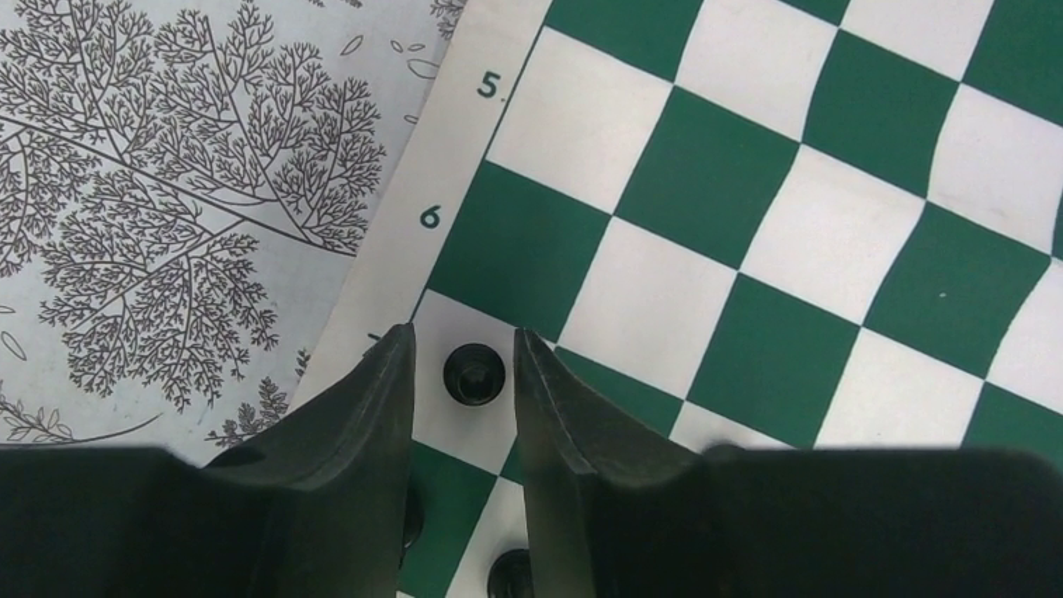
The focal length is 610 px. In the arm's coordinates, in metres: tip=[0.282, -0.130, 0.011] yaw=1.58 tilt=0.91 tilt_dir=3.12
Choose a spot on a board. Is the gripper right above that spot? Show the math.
Board: at (728, 184)
Going straight down, the gripper lands at: (466, 341)
Gap right in the image: about 0.069 m
Gap up in the image: about 0.041 m
Image right, in the arm's axes = (cos(yaw), sin(yaw)) = (cos(1.58), sin(1.58)) = (-0.009, 1.000)
Image up, in the arm's axes = (-sin(yaw), cos(yaw)) = (-1.000, -0.009)
Move = gap right * image right + gap up * image up = 0.069 * (-0.009, 1.000) + 0.041 * (-1.000, -0.009) = (-0.042, 0.069) m
Target = tip + move = (0.282, -0.130) + (-0.042, 0.069) = (0.240, -0.061) m
Distance to move = sqrt((-0.042)^2 + 0.069^2) = 0.081 m
Lined up (within 0.02 m)? 0.081 >= 0.02, so no
